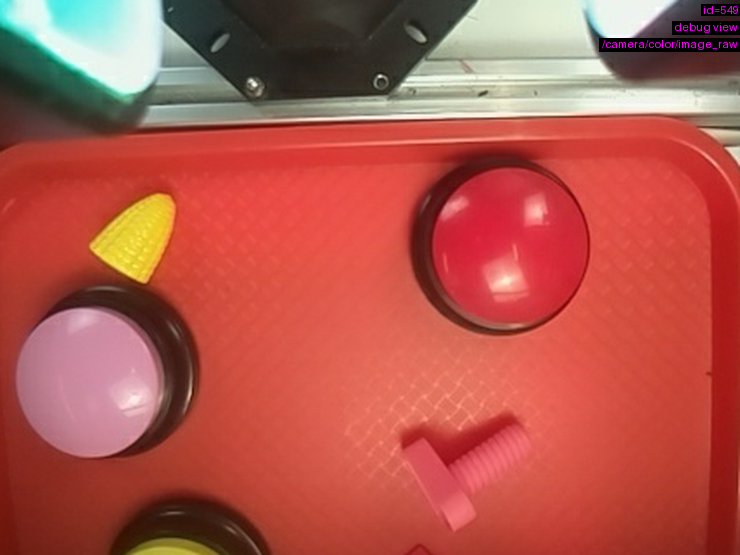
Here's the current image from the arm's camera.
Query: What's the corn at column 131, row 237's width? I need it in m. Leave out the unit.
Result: 0.028
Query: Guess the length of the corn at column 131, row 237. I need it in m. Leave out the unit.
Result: 0.042
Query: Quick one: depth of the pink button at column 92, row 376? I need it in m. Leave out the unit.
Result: 0.261
